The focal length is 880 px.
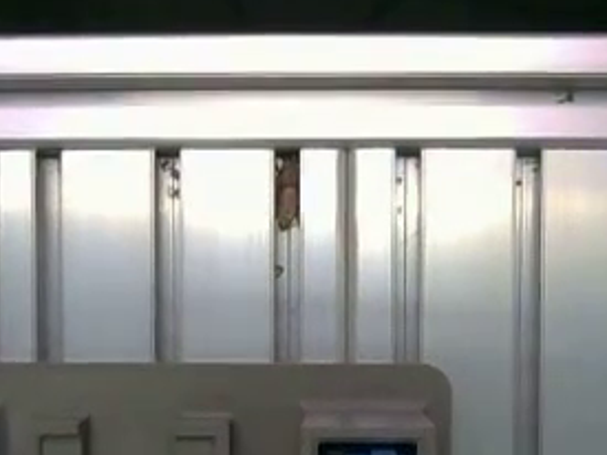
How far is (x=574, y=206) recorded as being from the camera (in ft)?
0.954

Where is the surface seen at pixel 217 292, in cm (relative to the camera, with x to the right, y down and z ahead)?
(-2.8, 2.2, 29.3)

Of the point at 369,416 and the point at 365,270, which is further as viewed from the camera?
the point at 365,270

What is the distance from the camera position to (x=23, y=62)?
0.301 meters

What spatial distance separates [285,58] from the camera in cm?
29.7

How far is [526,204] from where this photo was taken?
11.64 inches

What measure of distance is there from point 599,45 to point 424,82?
59mm

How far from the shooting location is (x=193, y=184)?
29.6cm

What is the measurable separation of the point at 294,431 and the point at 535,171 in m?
0.119

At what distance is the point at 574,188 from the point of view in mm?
291

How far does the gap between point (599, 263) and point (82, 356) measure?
17.5 cm

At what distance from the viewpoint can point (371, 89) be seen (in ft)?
0.978

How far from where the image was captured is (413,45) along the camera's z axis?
11.66 inches

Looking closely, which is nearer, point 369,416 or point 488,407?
point 369,416

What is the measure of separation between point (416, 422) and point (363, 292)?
0.053m

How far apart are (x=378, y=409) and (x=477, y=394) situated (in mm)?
36

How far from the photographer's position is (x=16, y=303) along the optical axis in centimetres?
29.6

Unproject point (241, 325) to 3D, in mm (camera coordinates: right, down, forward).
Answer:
(-20, 33, 292)

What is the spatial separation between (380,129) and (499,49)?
0.047m

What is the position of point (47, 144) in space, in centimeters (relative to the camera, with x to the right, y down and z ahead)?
(-8.5, -2.7, 30.0)

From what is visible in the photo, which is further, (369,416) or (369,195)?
(369,195)
